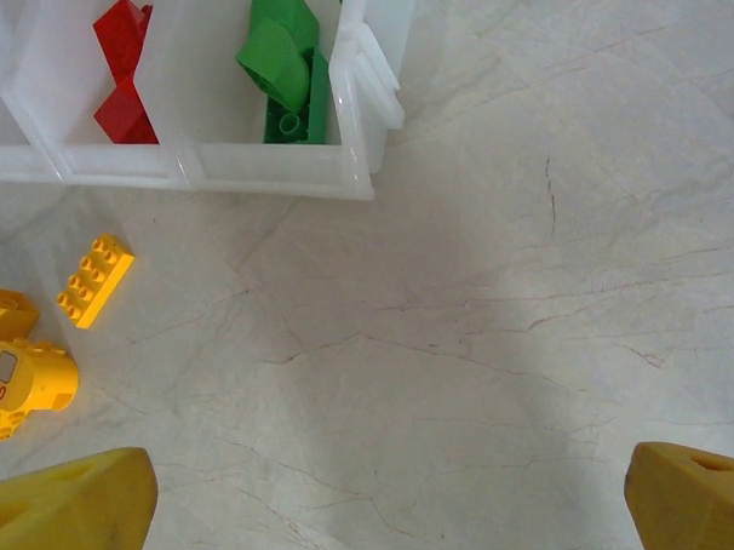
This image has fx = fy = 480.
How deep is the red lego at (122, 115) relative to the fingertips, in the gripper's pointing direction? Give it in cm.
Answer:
It's 27.1 centimetres.
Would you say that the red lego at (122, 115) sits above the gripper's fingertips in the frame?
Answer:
Yep.
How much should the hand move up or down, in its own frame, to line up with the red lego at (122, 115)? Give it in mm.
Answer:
You'd move 39 millimetres up.
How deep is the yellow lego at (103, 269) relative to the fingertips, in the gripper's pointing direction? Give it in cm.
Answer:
It's 23.9 centimetres.
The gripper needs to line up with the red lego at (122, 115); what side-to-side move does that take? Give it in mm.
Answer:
178 millimetres left, more or less.
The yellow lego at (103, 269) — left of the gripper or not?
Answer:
yep
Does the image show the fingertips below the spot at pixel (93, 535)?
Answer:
Nope.
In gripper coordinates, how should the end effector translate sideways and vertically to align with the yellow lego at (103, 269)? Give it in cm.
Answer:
You'd move 20.0 centimetres left and 6.1 centimetres down.
